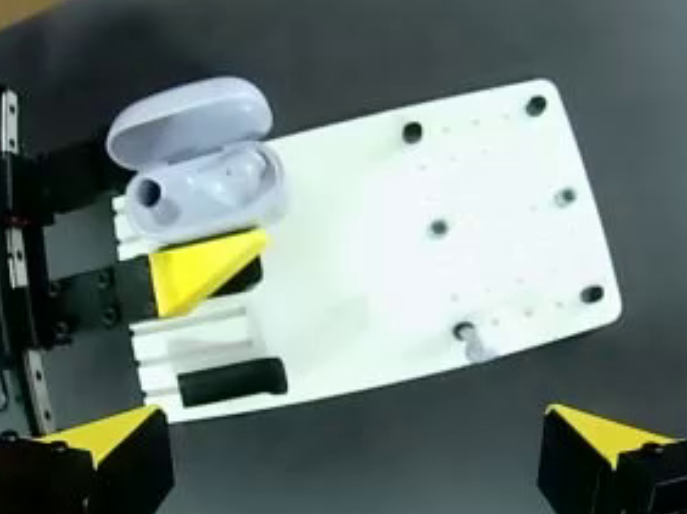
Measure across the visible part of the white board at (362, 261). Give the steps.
Actual size ≈ 15.9 cm
Edge pixels: (331, 124), (390, 383)
Size in the image = √((390 - 331)² + (383 - 124)²) = 266 px
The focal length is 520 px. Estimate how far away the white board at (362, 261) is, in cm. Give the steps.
Depth = focal length × actual size / size in the image = 520 × 15.9 / 266 = 31.1 cm
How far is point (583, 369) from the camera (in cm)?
28.8
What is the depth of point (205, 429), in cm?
29.2
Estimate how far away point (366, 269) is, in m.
0.298
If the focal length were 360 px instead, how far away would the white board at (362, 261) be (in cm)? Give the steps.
Depth = focal length × actual size / size in the image = 360 × 15.9 / 266 = 21.5 cm
